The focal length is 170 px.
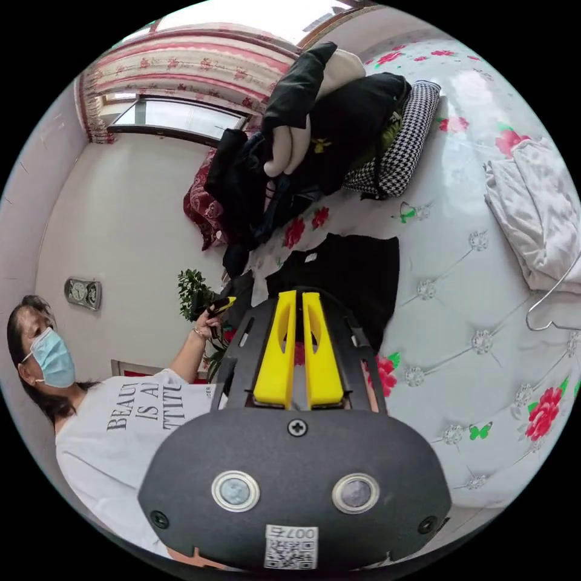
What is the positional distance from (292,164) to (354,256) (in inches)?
13.14

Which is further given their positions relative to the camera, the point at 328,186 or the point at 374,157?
the point at 328,186

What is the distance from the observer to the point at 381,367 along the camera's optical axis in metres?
0.29

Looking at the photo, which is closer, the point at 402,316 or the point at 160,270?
the point at 402,316

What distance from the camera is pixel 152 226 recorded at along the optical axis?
1.43 metres

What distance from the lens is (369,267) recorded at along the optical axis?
33.8 cm

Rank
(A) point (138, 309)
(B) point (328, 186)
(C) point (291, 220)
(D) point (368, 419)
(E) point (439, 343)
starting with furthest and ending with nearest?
(A) point (138, 309) > (C) point (291, 220) > (B) point (328, 186) > (E) point (439, 343) > (D) point (368, 419)

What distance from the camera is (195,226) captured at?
1.69 m

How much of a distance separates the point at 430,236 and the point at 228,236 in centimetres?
99.1

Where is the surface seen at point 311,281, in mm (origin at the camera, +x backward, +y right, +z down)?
(-536, 66, -52)

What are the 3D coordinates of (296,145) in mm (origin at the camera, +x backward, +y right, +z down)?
(-323, 14, -376)

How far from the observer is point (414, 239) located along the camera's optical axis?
273 mm

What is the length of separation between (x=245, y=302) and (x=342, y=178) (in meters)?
0.83

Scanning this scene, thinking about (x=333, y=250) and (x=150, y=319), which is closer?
(x=333, y=250)

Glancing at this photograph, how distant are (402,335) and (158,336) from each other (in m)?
2.13

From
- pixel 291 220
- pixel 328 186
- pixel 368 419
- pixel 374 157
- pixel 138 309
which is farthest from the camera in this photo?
pixel 138 309

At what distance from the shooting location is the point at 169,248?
5.139 feet

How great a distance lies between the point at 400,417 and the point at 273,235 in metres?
0.95

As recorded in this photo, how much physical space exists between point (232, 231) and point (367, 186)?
749mm

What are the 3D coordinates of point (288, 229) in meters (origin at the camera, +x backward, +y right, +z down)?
(-0.779, -0.014, -0.325)

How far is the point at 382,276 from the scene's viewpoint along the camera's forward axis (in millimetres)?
307

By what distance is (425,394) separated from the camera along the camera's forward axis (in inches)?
7.99

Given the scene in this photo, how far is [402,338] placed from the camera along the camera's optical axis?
0.27m
